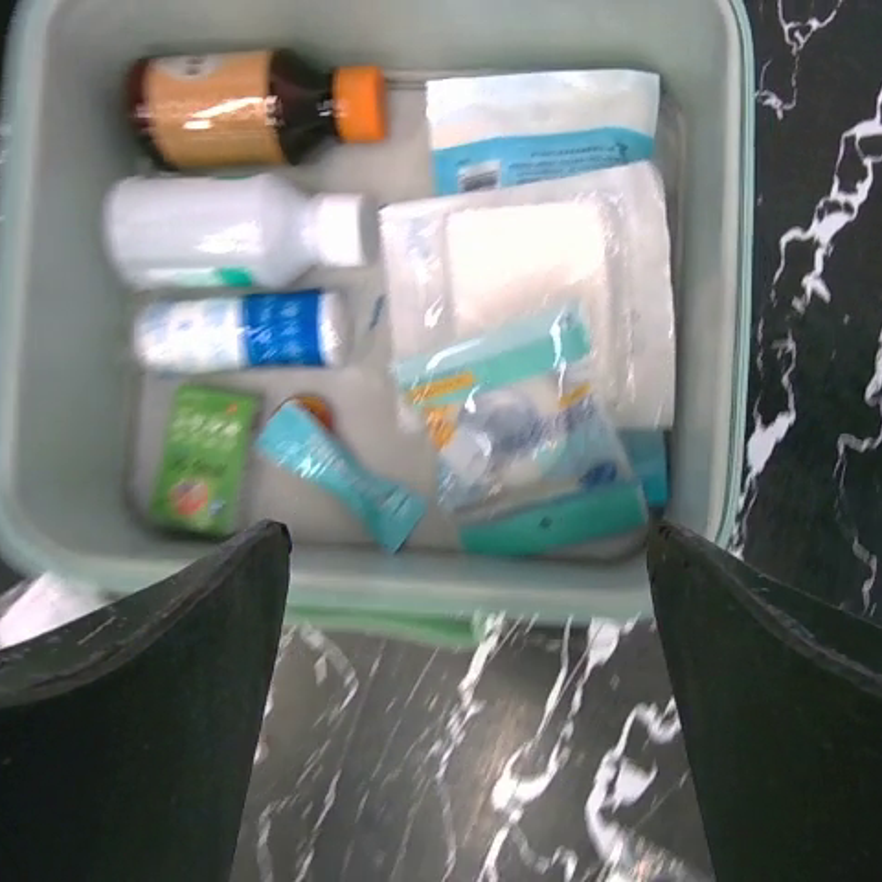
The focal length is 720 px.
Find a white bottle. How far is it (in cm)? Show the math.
Pixel: (175, 230)
Edge pixels: (105, 230), (375, 230)
Size in the image = 375 - 105 = 270 px
Actual size: about 10.6 cm
Depth = focal length * actual size / size in the image = 720 * 10.6 / 270 = 28.3 cm
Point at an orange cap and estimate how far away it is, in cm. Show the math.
Pixel: (359, 87)
Edge pixels: (359, 67), (359, 140)
Size in the image = 140 - 67 = 73 px
Actual size: about 2.7 cm
Depth = focal length * actual size / size in the image = 720 * 2.7 / 73 = 26.6 cm
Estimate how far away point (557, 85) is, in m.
0.289
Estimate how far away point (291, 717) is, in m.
0.319
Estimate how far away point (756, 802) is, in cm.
9.4
